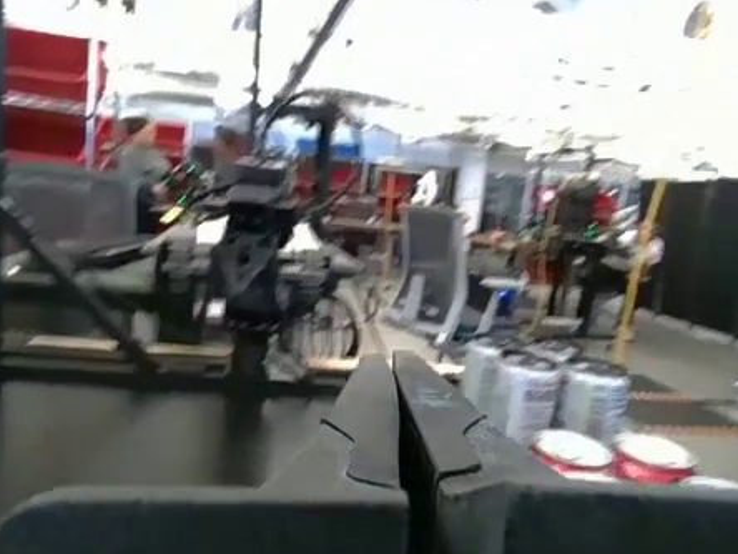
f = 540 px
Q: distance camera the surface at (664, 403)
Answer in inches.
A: Close to 147 inches.
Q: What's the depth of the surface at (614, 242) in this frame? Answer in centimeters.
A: Around 528 centimeters.
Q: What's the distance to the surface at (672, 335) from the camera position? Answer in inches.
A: It's roughly 226 inches from the lens.
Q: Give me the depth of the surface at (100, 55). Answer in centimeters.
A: Somewhere near 229 centimeters.
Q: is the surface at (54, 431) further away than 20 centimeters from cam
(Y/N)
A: Y.
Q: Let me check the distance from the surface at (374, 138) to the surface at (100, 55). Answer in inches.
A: Around 135 inches, point to point.
